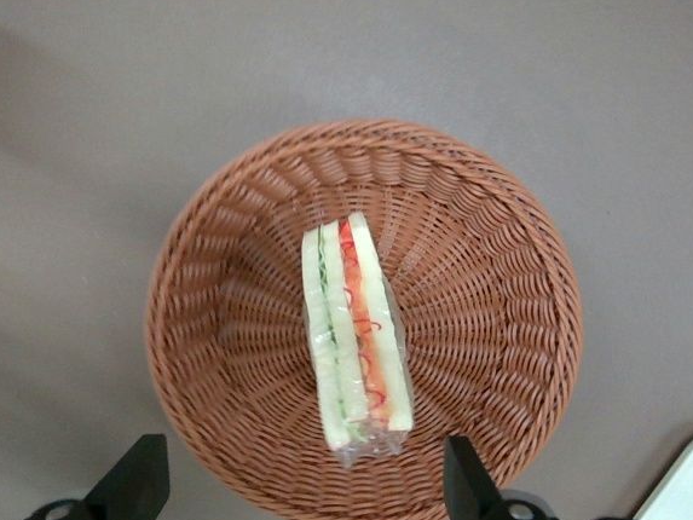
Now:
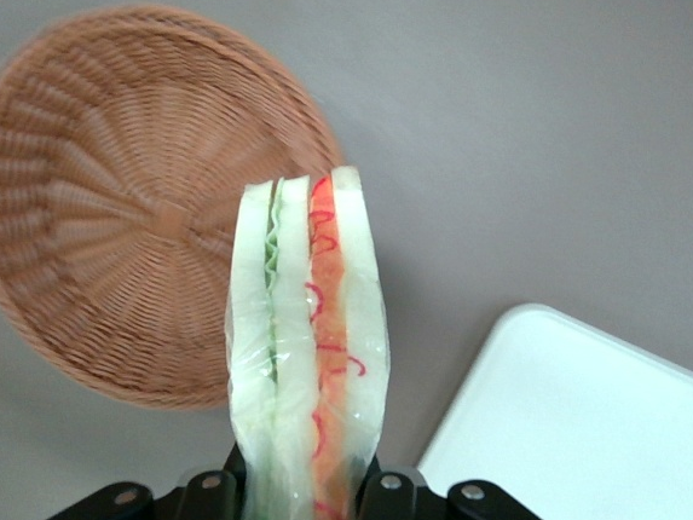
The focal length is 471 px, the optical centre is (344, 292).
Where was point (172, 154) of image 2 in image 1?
hidden
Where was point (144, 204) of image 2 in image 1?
hidden
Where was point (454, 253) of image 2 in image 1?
[647, 368]
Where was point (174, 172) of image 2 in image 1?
hidden
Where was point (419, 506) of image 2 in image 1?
on the gripper
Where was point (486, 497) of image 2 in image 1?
on the gripper
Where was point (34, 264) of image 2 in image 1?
[202, 370]
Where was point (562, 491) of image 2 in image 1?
out of view
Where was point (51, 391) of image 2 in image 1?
[192, 494]
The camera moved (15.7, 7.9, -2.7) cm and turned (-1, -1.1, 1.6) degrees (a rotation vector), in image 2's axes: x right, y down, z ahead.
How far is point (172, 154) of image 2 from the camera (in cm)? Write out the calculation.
In image 1: hidden, so can't triangulate
Depth by eye: about 37.1 cm
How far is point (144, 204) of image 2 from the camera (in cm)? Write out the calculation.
In image 1: hidden, so can't triangulate
Depth by eye: about 38.1 cm
